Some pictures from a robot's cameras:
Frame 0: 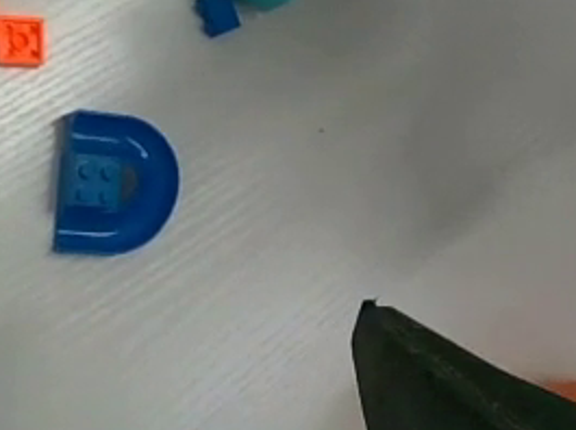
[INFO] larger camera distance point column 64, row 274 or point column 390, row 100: point column 390, row 100
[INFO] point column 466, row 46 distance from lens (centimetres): 37.7
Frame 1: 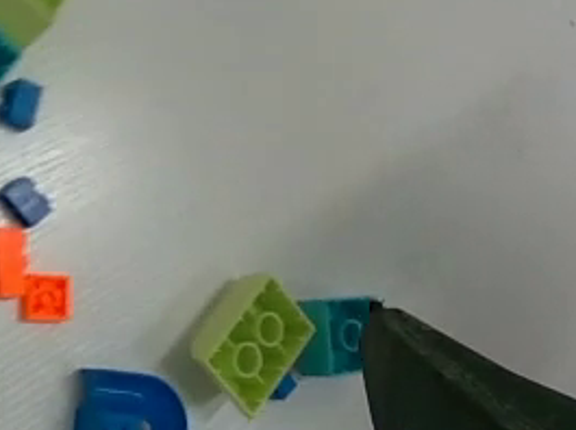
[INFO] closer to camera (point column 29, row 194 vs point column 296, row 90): point column 29, row 194
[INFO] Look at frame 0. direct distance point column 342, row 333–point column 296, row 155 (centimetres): 7.3
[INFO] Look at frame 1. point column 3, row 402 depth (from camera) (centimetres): 27.7
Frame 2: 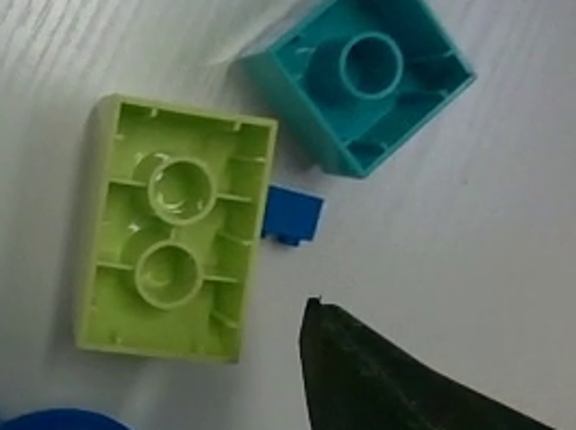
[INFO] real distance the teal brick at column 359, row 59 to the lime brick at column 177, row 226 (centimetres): 5.0
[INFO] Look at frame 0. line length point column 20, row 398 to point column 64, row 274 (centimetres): 4.5
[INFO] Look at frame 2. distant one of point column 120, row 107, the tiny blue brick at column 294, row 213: tiny blue brick at column 294, row 213
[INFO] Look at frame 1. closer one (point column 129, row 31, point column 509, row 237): point column 129, row 31
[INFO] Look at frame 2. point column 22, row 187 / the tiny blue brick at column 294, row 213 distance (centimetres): 5.7
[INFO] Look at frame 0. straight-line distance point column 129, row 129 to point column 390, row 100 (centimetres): 12.0
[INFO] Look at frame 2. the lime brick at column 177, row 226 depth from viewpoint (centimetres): 16.1
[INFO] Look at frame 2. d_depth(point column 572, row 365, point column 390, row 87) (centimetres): 4.7
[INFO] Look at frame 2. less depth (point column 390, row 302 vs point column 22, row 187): point column 22, row 187
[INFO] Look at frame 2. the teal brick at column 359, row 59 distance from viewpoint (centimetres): 17.5
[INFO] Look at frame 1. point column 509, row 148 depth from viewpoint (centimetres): 48.9
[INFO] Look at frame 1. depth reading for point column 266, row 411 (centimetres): 35.3
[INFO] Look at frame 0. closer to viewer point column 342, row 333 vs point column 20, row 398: point column 20, row 398
